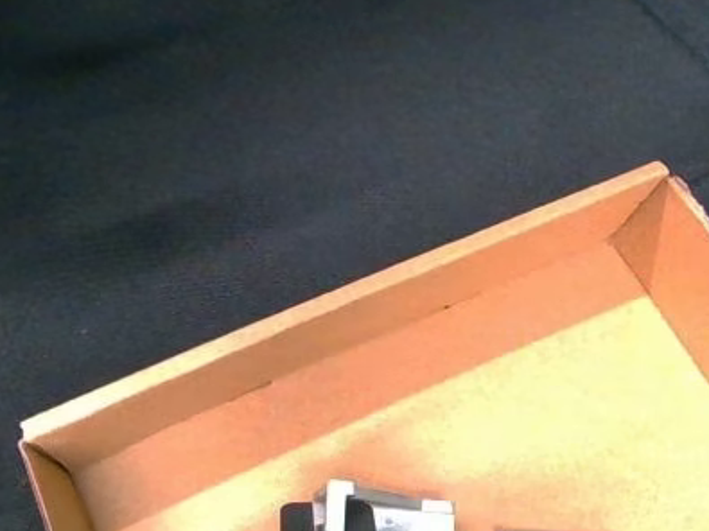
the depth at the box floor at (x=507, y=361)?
23.7cm

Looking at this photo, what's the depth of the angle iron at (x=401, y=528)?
18.7cm

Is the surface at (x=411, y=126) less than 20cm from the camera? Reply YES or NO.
NO

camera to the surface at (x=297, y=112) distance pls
26.8cm

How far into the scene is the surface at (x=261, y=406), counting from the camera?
21.8cm

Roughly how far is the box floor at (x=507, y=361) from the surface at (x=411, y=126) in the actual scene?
9.6cm

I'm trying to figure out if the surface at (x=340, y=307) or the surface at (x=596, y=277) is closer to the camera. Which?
The surface at (x=340, y=307)

